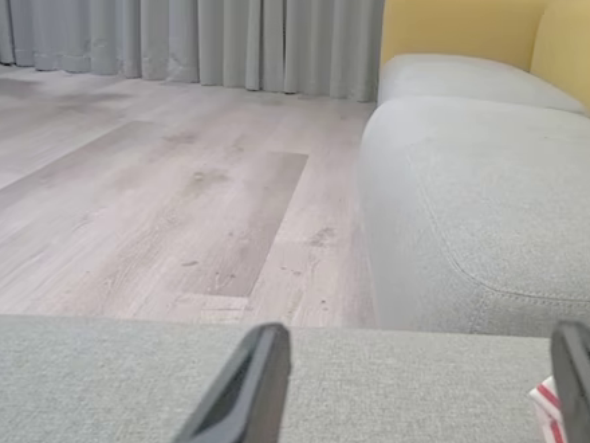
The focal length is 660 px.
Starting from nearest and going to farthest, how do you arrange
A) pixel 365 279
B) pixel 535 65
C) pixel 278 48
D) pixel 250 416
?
pixel 250 416, pixel 365 279, pixel 535 65, pixel 278 48

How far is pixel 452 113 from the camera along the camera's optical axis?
125.7 centimetres

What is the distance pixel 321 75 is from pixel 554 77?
1.64m

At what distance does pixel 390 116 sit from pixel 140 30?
2.66 meters

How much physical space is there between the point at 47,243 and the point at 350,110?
6.867 feet

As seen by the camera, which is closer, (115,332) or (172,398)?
(172,398)

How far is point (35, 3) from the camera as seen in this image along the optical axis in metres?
3.73

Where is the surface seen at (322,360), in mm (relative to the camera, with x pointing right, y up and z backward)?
(16, -79, -370)

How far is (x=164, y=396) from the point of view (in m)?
0.33

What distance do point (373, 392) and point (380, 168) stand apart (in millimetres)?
857

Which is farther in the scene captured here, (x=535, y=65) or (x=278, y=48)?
(x=278, y=48)

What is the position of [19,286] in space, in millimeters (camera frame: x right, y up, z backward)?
(-499, -124, -1299)

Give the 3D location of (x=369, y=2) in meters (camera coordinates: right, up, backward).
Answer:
(0.400, 1.146, -3.541)

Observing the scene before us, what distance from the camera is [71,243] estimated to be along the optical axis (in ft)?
4.93

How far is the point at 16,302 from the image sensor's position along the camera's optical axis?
1235 mm

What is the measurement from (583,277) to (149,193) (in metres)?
1.45

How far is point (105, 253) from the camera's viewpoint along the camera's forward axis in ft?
4.81

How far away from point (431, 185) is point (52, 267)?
837 mm

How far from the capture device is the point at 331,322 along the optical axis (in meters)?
1.20

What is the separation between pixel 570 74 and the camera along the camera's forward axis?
2.07m

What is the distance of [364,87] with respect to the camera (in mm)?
3666

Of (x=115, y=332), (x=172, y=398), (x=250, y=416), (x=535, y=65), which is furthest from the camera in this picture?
(x=535, y=65)
